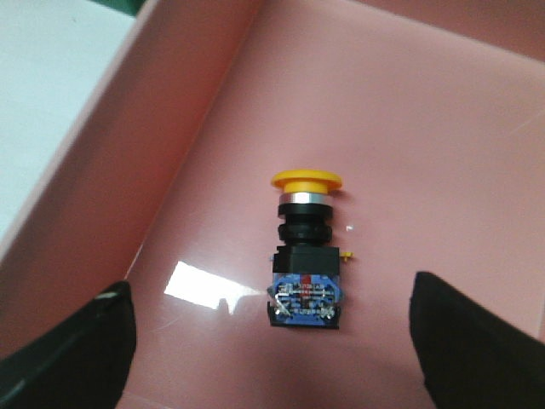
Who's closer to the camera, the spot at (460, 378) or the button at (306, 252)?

the spot at (460, 378)

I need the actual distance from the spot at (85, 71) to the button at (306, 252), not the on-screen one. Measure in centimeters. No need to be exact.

approx. 19 centimetres

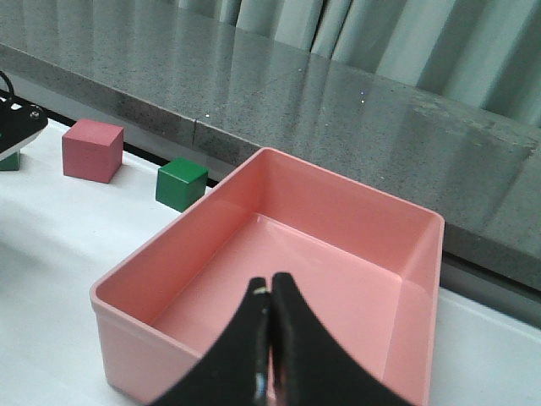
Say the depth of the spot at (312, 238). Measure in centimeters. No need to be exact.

approx. 56 centimetres

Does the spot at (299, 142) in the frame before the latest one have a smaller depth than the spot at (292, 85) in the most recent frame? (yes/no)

yes

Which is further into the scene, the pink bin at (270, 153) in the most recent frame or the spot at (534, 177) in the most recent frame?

the spot at (534, 177) in the most recent frame

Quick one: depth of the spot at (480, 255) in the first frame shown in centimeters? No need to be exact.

approx. 24 centimetres

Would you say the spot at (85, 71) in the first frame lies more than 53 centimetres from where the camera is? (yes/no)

no

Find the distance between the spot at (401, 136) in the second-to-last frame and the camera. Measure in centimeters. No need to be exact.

approx. 26 centimetres

